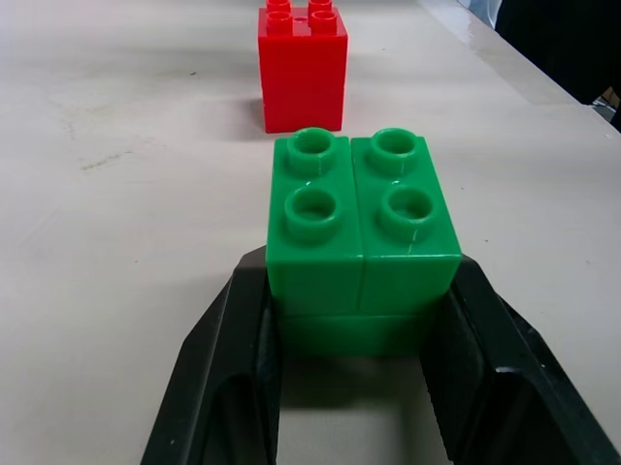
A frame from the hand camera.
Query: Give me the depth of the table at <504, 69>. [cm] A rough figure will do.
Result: 18 centimetres from the camera.
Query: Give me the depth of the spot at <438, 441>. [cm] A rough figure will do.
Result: 7 centimetres from the camera.
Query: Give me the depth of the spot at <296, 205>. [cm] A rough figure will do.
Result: 7 centimetres from the camera.
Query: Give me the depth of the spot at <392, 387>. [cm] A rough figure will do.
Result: 7 centimetres from the camera.
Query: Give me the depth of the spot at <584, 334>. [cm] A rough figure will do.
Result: 8 centimetres from the camera.
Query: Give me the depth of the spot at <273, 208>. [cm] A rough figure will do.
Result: 7 centimetres from the camera.
